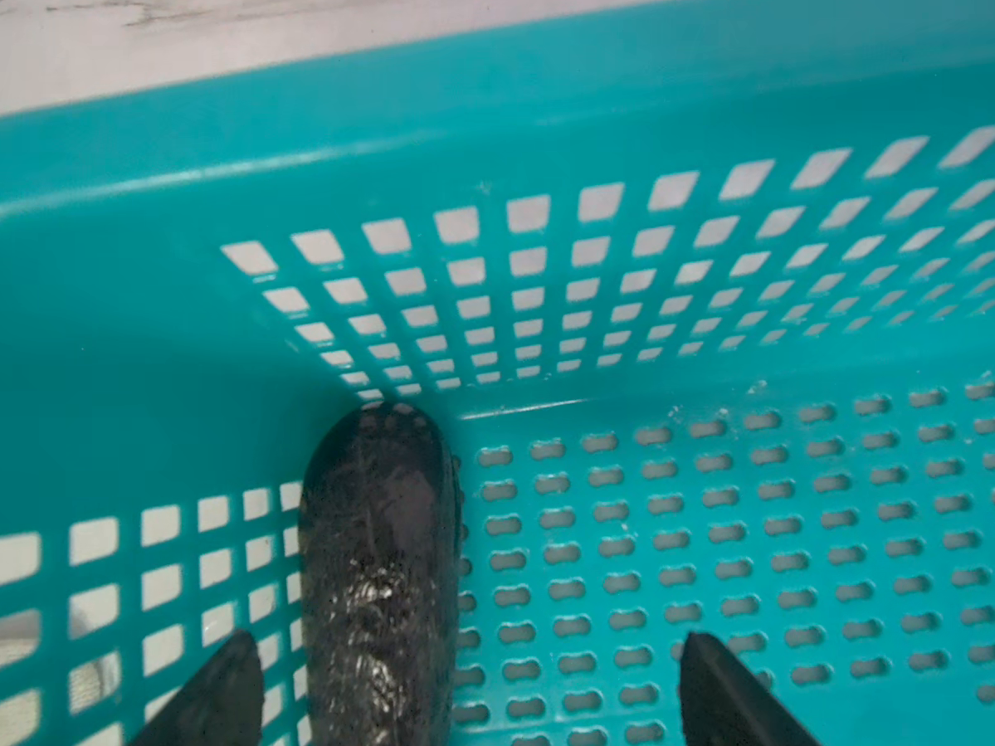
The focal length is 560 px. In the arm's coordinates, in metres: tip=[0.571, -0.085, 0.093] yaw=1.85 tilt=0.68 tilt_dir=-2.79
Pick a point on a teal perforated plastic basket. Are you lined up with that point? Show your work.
Teal perforated plastic basket: at (470, 93)
Spot straight below the gripper: (483, 595)
Gap right in the image ≈ 0.002 m
Gap up in the image ≈ 0.073 m
Image right, in the arm's axes = (cos(yaw), sin(yaw)) = (cos(1.85), sin(1.85)) = (-0.276, 0.961)
Image up, in the arm's axes = (-sin(yaw), cos(yaw)) = (-0.961, -0.276)
Move = gap right · image right + gap up · image up = 0.002 · (-0.276, 0.961) + 0.073 · (-0.961, -0.276) = (-0.071, -0.018) m
Target = tip + move = (0.571, -0.085) + (-0.071, -0.018) = (0.500, -0.103) m
Distance to move = √((-0.071)² + (-0.018)²) = 0.073 m
Lined up (within 0.02 m)? 0.073 ≥ 0.02, so no
